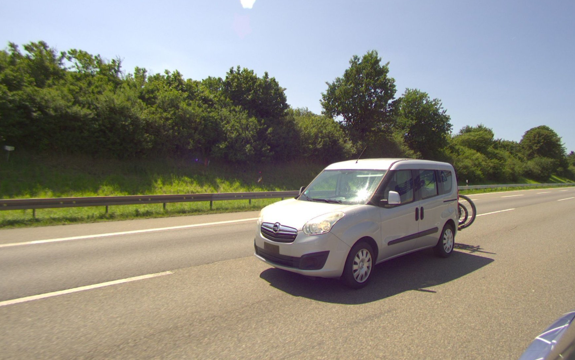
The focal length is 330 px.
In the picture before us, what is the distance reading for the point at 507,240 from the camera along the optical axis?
794 cm

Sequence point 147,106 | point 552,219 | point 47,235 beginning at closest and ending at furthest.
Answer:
point 47,235 → point 552,219 → point 147,106

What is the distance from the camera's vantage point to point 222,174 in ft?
65.1

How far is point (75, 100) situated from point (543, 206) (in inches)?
962

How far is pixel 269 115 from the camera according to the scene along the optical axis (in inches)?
985

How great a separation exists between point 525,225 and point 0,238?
14488 mm

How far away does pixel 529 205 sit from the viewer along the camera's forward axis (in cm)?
1834

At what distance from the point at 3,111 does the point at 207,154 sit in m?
10.0

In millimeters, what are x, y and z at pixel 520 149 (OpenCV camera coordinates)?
(56565, -7085, 80167)

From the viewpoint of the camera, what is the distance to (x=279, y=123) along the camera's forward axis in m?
27.9

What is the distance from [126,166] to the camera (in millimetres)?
16625

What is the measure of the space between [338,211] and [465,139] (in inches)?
2290

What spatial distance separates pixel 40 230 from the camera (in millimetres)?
8686

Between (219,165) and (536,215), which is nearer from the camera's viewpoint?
(536,215)

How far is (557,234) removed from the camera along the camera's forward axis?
8.84 meters

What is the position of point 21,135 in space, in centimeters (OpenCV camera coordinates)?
(-1171, -187, 1426)

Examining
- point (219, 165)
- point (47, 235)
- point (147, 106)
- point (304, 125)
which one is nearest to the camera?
point (47, 235)

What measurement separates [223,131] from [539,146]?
8609cm

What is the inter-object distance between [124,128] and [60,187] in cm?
417

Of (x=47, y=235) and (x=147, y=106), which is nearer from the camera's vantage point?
(x=47, y=235)

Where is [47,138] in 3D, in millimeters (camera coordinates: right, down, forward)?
(-10949, -1801, 14753)

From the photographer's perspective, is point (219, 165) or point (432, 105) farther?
point (432, 105)

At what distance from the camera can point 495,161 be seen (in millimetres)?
52258
